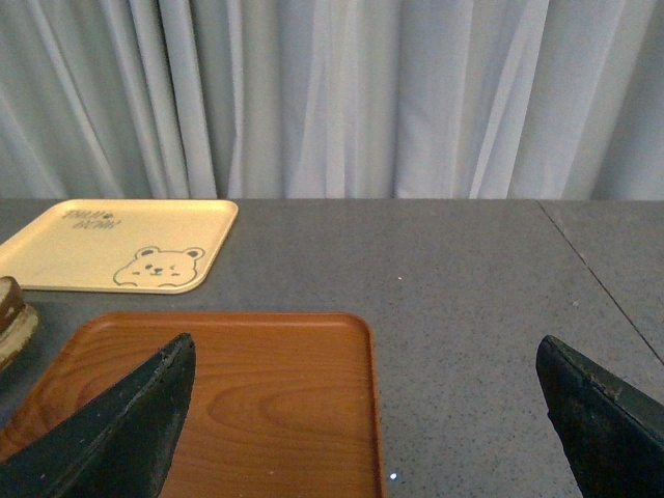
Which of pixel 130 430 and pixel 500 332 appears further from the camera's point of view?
pixel 500 332

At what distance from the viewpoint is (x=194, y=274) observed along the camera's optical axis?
0.522 m

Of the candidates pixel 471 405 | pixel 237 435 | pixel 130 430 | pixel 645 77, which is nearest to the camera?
pixel 130 430

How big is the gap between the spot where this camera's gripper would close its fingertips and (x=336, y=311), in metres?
0.361

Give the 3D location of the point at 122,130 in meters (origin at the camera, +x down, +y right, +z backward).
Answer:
(-0.199, -0.336, -0.658)

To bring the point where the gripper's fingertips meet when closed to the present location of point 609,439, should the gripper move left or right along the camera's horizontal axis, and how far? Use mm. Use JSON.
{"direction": "right", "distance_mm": 44}

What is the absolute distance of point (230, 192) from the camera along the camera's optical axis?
704 millimetres

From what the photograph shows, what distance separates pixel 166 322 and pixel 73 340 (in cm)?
9.1

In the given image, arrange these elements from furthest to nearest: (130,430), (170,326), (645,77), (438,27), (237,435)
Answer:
(645,77)
(438,27)
(170,326)
(237,435)
(130,430)

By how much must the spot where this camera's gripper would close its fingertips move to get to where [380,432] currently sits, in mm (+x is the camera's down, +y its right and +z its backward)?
(119, 30, -227)

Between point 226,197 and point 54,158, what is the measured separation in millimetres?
300

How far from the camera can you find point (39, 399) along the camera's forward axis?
36.6cm

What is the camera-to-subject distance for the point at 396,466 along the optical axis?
1.027 feet

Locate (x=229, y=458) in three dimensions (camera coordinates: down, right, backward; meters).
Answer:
(0.159, -0.080, -0.319)

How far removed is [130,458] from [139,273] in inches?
19.79

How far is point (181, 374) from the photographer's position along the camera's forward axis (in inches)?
3.55

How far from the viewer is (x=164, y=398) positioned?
8.3 centimetres

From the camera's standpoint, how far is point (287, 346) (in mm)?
415

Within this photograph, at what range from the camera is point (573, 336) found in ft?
1.394

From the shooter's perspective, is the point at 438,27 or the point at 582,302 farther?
the point at 438,27

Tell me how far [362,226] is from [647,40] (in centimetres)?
46.1

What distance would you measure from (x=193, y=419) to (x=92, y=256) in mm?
332

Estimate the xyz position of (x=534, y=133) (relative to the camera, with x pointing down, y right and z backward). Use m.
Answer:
(-0.178, 0.298, -0.604)

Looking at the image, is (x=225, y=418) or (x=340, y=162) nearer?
(x=225, y=418)

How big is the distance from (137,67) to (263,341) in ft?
1.450

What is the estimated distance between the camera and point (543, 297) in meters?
0.476

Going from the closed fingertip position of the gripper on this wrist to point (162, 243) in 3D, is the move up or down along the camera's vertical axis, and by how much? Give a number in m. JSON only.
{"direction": "up", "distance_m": 0.038}
